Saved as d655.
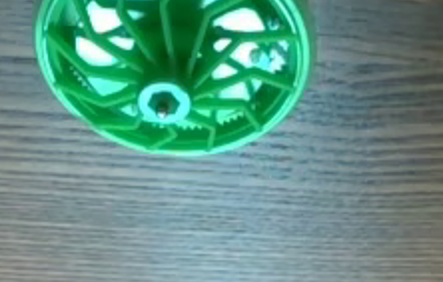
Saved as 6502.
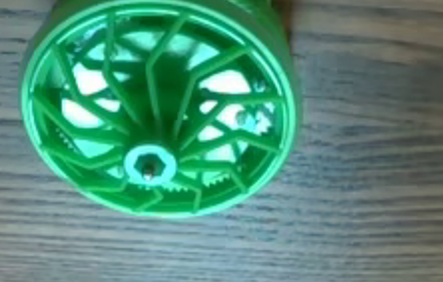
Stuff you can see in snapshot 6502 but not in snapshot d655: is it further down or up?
up

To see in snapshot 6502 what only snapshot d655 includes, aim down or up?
down

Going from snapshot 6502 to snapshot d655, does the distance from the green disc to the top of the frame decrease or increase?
decrease

